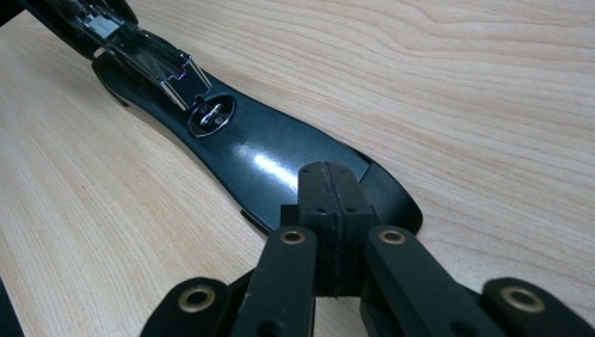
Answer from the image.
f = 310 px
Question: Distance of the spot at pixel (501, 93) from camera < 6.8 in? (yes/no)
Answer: Yes

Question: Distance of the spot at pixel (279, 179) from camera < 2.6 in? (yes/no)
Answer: No

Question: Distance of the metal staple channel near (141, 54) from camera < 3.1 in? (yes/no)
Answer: No

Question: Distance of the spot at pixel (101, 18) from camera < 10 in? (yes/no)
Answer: Yes

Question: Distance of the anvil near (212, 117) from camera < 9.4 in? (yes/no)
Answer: Yes

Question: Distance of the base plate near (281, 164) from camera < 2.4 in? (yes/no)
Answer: No

